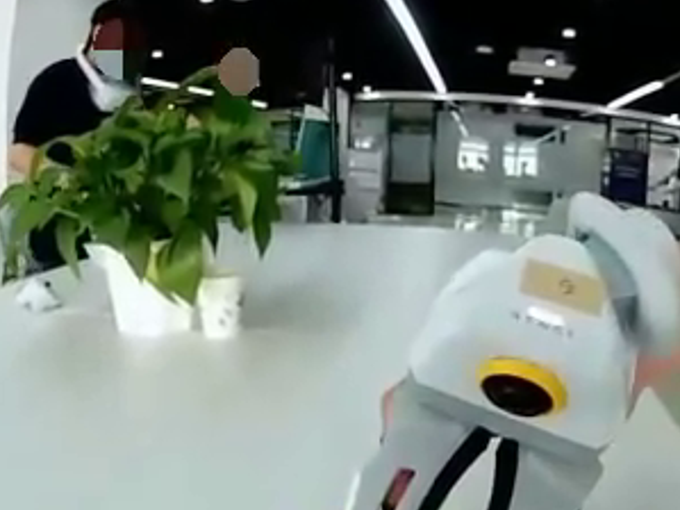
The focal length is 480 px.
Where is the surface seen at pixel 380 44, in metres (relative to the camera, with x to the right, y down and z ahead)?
(0.409, -2.295, 4.864)

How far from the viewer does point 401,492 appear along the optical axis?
0.159 meters

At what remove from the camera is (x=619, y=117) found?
183.17 inches

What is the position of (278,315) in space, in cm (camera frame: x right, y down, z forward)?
(-8.8, 8.4, 67.7)

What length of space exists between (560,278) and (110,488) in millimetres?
313

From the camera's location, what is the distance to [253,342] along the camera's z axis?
1.881 feet

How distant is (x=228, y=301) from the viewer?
1.900ft

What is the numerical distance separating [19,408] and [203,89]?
1.398 feet

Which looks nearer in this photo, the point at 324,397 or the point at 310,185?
the point at 324,397

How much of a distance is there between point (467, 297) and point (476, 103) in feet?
17.121

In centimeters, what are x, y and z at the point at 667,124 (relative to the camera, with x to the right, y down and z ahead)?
(376.2, -167.6, 455.3)

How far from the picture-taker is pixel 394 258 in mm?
1104

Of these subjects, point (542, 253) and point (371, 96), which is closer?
point (542, 253)

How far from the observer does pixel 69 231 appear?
1.689 ft

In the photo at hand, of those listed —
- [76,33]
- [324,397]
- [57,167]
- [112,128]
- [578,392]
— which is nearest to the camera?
[578,392]

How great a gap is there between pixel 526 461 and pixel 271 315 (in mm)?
548

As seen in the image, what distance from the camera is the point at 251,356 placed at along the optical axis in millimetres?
529

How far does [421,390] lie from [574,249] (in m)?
0.077

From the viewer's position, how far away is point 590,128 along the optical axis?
15.496 feet

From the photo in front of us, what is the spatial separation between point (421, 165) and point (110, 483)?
500.1cm

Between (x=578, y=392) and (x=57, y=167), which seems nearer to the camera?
(x=578, y=392)

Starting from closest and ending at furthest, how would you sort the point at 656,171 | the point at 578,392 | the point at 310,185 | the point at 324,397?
the point at 578,392
the point at 324,397
the point at 310,185
the point at 656,171

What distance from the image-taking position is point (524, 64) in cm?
465.9
